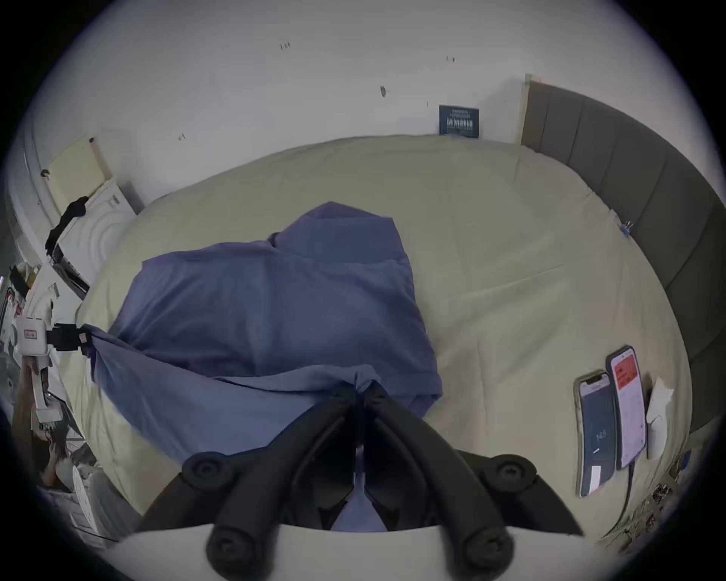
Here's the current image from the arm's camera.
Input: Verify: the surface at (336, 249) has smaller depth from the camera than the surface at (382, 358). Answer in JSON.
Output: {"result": false}
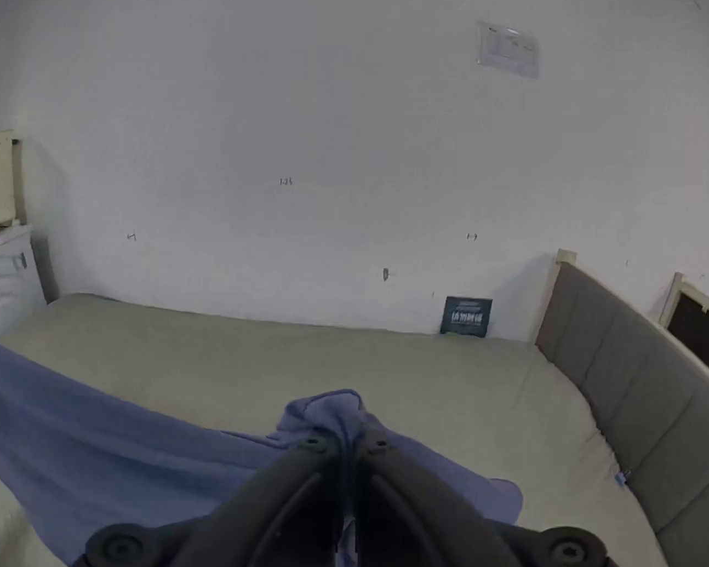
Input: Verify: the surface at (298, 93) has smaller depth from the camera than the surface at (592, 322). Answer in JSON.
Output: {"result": false}
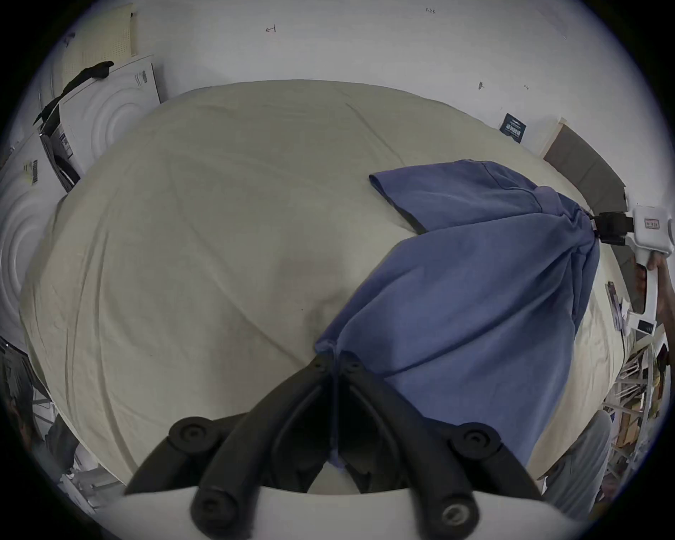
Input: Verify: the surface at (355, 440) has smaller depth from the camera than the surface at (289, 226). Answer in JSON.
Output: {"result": true}
